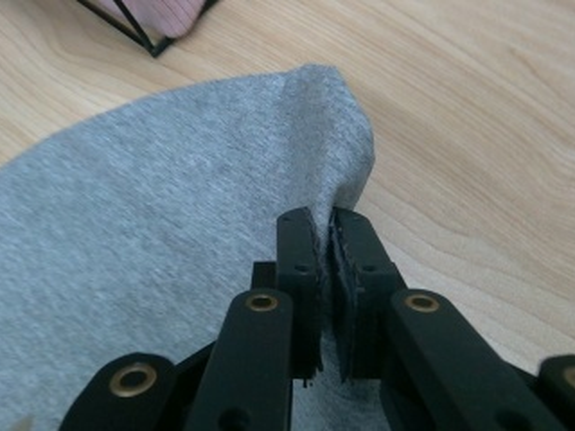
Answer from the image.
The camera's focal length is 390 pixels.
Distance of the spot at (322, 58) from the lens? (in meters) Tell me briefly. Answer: The spot at (322, 58) sits about 0.197 m away.
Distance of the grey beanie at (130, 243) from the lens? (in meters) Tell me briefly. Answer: The grey beanie at (130, 243) sits about 0.162 m away.
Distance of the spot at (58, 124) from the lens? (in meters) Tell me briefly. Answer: The spot at (58, 124) sits about 0.196 m away.
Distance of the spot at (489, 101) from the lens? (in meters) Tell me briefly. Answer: The spot at (489, 101) sits about 0.183 m away.
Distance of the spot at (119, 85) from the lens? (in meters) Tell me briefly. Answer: The spot at (119, 85) sits about 0.201 m away.
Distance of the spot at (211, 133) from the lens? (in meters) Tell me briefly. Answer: The spot at (211, 133) sits about 0.175 m away.
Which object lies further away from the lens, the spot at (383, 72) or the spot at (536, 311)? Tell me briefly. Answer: the spot at (383, 72)
